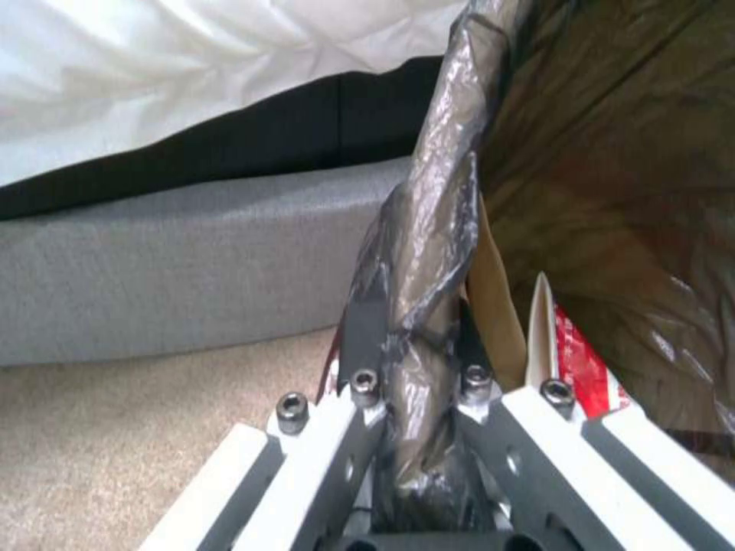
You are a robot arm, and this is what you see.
<question>What's the depth to pixel (155, 265), in cm?</question>
<answer>Pixel (155, 265) sits about 40.9 cm away.</answer>
<question>From this vantage point, how far off is pixel (84, 266), in cm?</question>
<answer>Depth: 38.9 cm.</answer>
<question>What depth does the camera see pixel (129, 192) at, in cm?</question>
<answer>Roughly 38.1 cm from the viewpoint.</answer>
<question>what depth is pixel (80, 317) at
Use cm.</question>
<answer>Close to 42.3 cm.</answer>
<question>If you measured straight from pixel (155, 265) to pixel (351, 126) with a ruler, what would you get, in cm?</question>
<answer>They're about 24.6 cm apart.</answer>
<question>Is pixel (217, 161) less than 20 cm from the camera? True or false?</question>
<answer>False</answer>
<question>Say the depth of pixel (374, 116). Use cm.</question>
<answer>That's 42.9 cm.</answer>
<question>Tell me the distance between the camera and pixel (351, 126). Use cm.</question>
<answer>About 42.7 cm from the camera.</answer>
